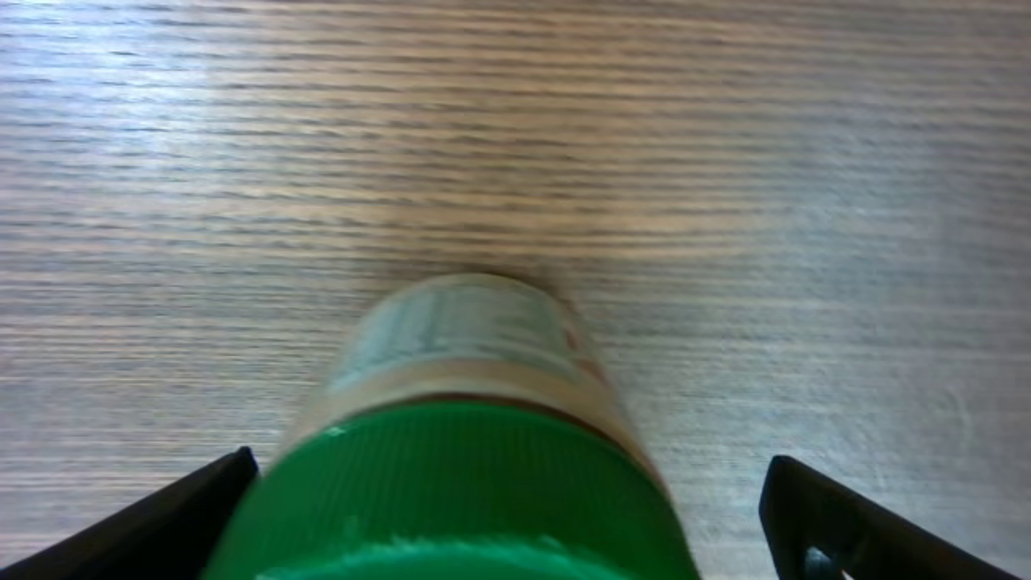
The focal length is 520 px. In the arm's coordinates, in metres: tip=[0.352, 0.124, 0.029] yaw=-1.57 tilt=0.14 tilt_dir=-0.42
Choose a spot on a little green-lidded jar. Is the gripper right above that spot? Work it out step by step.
Little green-lidded jar: pixel (467, 363)
Spot straight below the gripper: (501, 379)
Offset right in the image: about -0.007 m
Offset up in the image: about 0.027 m
Image right, in the arm's axes = (cos(yaw), sin(yaw)) = (cos(-1.57), sin(-1.57)) = (0.001, -1.000)
Image up, in the arm's axes = (-sin(yaw), cos(yaw)) = (1.000, 0.001)
Move = offset right * image right + offset up * image up = -0.007 * (0.001, -1.000) + 0.027 * (1.000, 0.001) = (0.027, 0.007) m
New position = tip + move = (0.352, 0.124) + (0.027, 0.007) = (0.379, 0.131) m
Distance to move = sqrt(0.027^2 + 0.007^2) = 0.028 m
Lined up (within 0.02 m)? 0.028 >= 0.02, so no
